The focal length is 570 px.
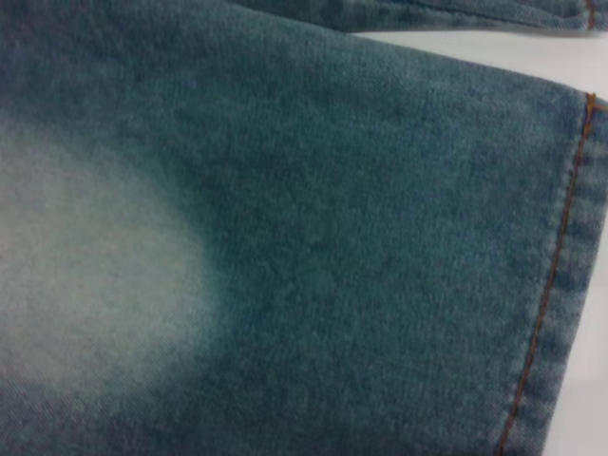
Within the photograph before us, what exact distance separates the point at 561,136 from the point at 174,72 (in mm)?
156

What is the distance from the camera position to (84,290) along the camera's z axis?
22.0cm

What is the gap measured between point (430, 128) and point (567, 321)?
8.8 cm

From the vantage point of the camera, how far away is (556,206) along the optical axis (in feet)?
0.715

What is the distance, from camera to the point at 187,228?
22.4cm

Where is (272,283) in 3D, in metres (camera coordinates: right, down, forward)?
(-0.014, 0.020, 0.217)

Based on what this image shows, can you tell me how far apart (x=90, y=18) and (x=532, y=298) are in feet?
0.675

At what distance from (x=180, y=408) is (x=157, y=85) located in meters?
0.129

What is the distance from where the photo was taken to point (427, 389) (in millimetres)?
202

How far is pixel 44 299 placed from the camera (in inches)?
8.65

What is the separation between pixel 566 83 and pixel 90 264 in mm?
198

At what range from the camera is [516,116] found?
22.7 centimetres

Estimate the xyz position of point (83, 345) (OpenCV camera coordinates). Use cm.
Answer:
(-8.4, 4.3, 21.4)

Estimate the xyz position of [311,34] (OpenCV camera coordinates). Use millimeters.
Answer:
(0, -79, 233)

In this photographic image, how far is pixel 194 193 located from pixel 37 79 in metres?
0.084

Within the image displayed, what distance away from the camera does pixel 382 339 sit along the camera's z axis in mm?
208

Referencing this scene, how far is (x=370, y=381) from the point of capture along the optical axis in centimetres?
20.4

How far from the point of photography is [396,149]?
8.97 inches
